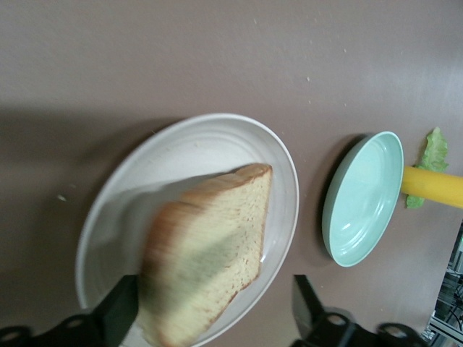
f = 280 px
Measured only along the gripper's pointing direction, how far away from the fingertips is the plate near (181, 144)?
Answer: approximately 4.9 centimeters
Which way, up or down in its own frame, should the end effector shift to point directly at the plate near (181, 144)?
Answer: up
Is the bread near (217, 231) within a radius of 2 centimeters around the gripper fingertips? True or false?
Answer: false
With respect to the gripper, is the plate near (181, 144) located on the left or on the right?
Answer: left
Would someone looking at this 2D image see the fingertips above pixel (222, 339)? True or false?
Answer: true
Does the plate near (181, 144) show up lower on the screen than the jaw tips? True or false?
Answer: false
